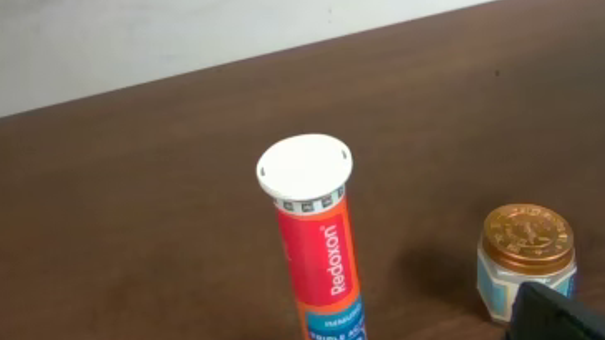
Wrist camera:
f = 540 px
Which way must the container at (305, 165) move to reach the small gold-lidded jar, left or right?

Right.

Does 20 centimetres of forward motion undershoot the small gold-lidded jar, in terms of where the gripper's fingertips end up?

Nope.

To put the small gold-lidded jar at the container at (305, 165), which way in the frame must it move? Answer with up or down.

Up.

